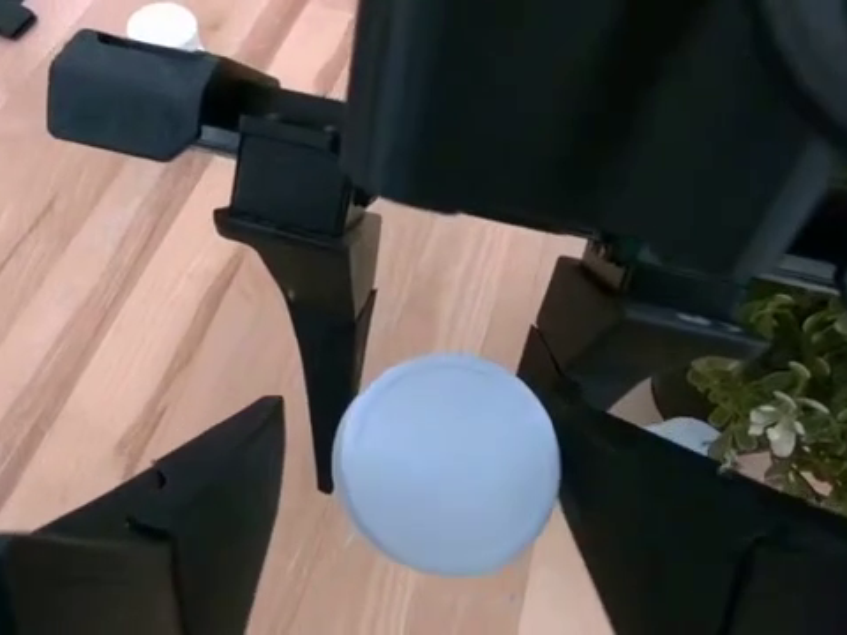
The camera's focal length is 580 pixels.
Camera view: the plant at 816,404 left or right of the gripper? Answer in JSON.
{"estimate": "right"}
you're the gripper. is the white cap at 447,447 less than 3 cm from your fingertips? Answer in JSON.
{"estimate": true}
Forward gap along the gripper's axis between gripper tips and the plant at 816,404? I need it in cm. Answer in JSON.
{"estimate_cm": 4.3}
